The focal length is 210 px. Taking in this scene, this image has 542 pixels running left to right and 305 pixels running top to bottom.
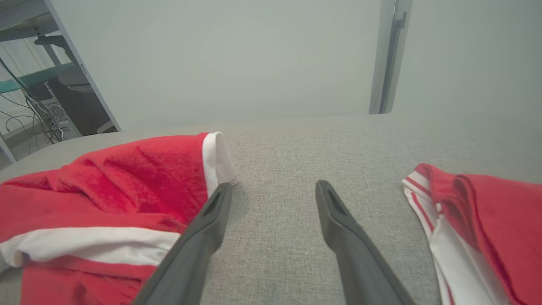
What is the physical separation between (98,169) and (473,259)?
28.6cm

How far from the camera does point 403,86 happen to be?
57.7cm

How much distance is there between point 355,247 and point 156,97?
77.9 cm

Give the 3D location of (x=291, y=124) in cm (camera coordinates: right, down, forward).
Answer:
(3.9, -4.7, 36.7)

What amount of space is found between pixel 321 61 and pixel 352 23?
0.11 m

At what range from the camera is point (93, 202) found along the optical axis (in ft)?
0.53

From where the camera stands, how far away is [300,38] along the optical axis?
552 millimetres

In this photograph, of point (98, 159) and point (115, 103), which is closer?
point (98, 159)

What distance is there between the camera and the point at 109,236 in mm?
129

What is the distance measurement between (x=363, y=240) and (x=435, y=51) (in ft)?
2.17

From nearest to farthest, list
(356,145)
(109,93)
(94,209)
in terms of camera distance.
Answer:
(94,209)
(356,145)
(109,93)

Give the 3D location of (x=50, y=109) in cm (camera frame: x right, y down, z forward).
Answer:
(-102.4, -19.3, 92.8)

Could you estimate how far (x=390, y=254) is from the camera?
14.8 cm

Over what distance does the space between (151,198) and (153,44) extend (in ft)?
1.99

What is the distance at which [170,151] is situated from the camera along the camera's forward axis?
0.537 feet

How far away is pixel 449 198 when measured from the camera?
0.482 feet

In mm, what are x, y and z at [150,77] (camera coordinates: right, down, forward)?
(-382, -234, 659)

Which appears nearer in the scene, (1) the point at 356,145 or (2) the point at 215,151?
(2) the point at 215,151

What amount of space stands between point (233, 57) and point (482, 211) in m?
0.61

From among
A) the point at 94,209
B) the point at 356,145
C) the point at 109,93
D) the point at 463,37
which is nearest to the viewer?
the point at 94,209

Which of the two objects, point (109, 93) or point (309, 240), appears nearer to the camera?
point (309, 240)

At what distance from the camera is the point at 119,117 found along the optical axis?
76.0 centimetres

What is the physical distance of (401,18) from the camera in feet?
1.64
